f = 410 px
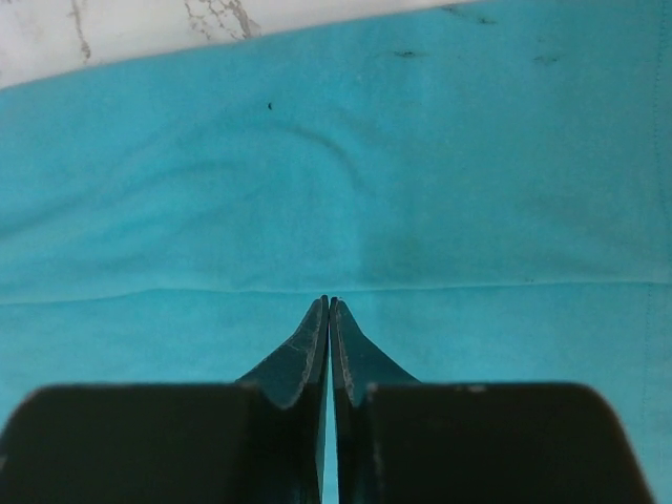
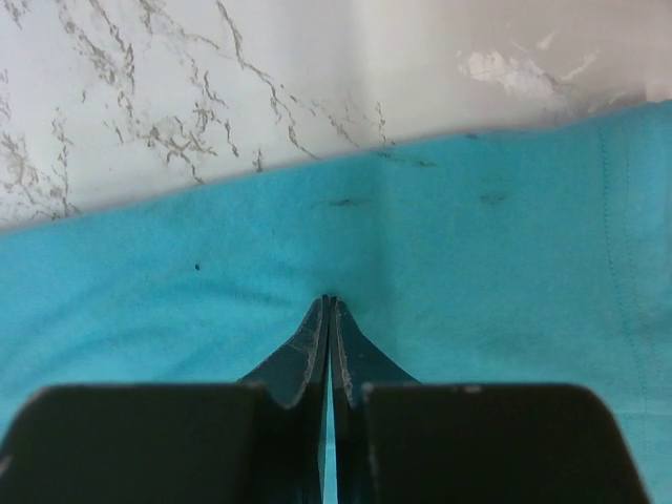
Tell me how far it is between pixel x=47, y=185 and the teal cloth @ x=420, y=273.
14.3 centimeters
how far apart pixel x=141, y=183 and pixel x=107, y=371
7.6 centimeters
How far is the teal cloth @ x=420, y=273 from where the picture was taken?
14.8 centimeters
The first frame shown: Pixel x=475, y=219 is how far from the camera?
17.3 centimeters
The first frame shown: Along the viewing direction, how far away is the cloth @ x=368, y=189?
17.7 centimeters
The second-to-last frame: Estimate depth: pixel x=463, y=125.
16.5 centimeters
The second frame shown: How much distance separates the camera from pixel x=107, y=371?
16.1 centimeters
